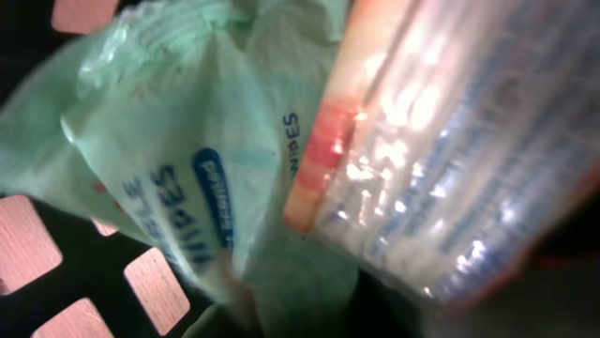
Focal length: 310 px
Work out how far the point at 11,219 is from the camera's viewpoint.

6.9 cm.

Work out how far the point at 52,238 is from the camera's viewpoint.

7.5 cm.

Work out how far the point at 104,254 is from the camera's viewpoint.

8.3 cm.

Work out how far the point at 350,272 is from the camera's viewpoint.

7.0 cm.

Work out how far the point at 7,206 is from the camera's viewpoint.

6.9 cm.

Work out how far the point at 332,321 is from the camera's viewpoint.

7.0 cm.

